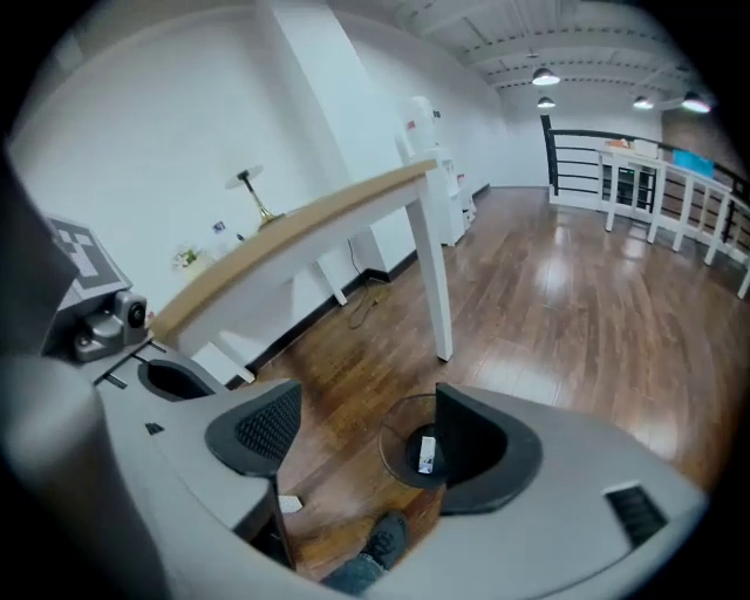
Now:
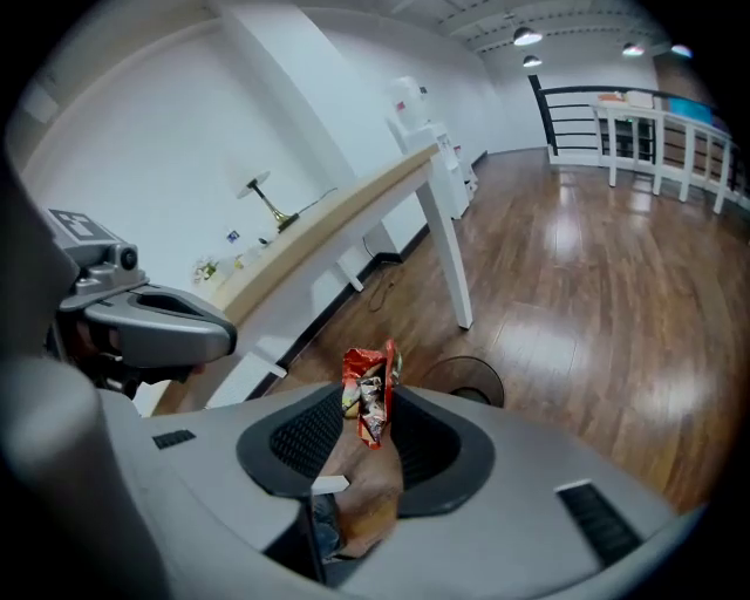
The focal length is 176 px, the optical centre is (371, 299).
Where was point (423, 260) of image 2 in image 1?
[411, 283]
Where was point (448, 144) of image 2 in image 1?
[452, 171]
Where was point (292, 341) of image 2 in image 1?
[264, 346]
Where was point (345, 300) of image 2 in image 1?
[325, 312]
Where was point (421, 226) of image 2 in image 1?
[413, 248]
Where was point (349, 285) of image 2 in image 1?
[333, 297]
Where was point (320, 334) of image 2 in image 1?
[295, 343]
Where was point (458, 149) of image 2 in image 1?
[461, 177]
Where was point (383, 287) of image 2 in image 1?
[367, 305]
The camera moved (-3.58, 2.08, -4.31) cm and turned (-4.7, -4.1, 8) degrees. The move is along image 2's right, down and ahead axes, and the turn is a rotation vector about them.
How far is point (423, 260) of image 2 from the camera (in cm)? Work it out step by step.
Same point in image 1: (411, 283)
Lens distortion: small
Without the rotation = (411, 283) rotated by (4.7, 4.1, -8) degrees = (421, 261)
Shift in x = 421 − 423 = -2 px, too small to triangulate
Estimated depth ≈ 131.6 cm
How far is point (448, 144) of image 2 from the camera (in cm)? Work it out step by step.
Same point in image 1: (452, 171)
Lens distortion: too large to triangulate
Estimated depth ≈ 115.2 cm
